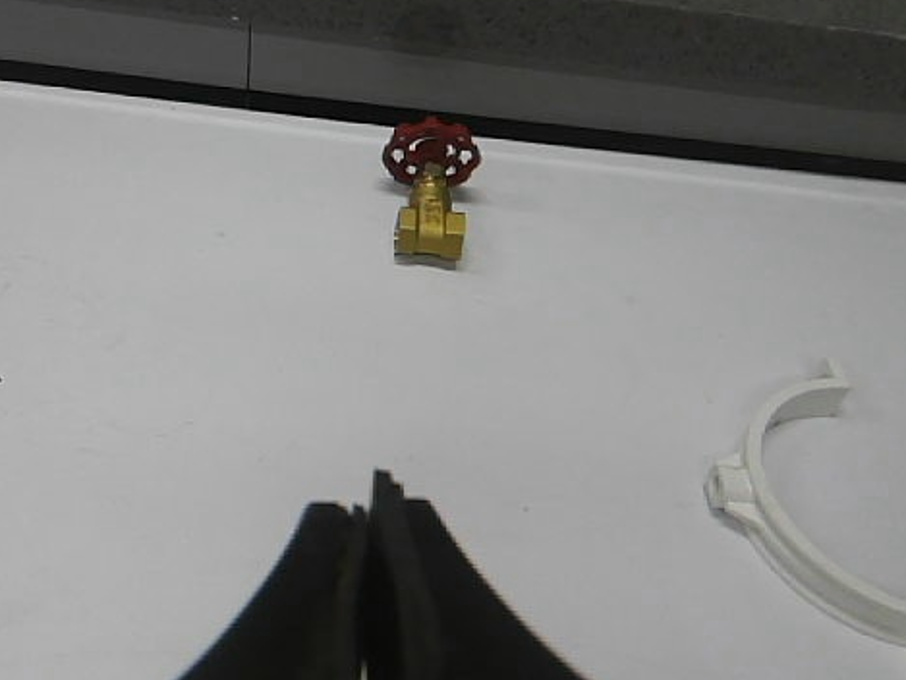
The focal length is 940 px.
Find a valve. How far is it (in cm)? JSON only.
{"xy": [429, 155], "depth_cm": 50.5}
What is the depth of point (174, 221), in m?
0.490
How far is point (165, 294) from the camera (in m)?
0.452
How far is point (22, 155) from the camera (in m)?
0.514
